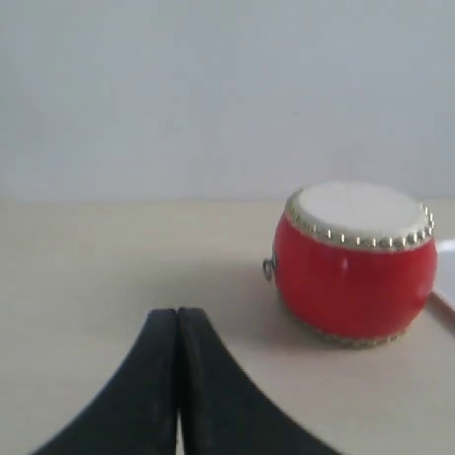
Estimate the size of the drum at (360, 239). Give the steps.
Actual span ≈ 14.9 cm
Opposite edges: (325, 334), (381, 185)
Apparent span = √((381 − 325)² + (334 − 185)²) = 159 px
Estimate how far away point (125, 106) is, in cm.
63.8
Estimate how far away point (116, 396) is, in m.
0.079
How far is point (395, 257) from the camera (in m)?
0.382
